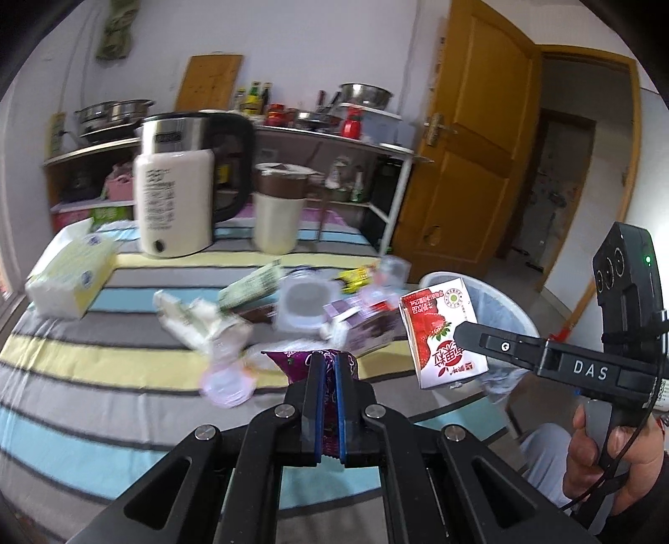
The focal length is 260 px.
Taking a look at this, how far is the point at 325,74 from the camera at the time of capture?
101.9cm

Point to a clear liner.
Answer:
(497, 301)

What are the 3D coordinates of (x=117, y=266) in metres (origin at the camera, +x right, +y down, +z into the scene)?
(-0.325, -0.040, 0.288)

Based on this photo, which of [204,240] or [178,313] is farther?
[204,240]

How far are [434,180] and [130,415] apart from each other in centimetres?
141.2

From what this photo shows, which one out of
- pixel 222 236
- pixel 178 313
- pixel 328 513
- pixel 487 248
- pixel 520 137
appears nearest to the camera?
pixel 328 513

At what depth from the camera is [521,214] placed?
93.69 inches

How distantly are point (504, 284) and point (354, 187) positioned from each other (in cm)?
168.1

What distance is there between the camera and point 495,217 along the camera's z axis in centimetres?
134.9

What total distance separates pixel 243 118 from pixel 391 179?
1.108m

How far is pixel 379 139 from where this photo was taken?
1.115 metres

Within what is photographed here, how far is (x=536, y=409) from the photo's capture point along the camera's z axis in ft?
2.604

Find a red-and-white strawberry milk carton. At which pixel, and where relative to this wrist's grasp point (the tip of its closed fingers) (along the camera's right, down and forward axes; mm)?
[439, 330], offset (76, -8, 38)

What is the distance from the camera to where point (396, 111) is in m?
1.202

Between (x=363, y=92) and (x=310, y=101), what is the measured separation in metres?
0.315

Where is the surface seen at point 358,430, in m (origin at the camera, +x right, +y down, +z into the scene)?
(0.008, 0.043, 0.072)

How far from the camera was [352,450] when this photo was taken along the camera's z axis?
0.213 ft

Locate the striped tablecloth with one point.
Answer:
(84, 368)

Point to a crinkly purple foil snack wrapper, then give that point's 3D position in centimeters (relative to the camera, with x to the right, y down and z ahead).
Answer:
(299, 362), at (-1.6, 3.5, 12.6)

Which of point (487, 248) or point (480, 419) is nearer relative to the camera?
point (480, 419)

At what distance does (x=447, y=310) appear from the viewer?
0.171 metres
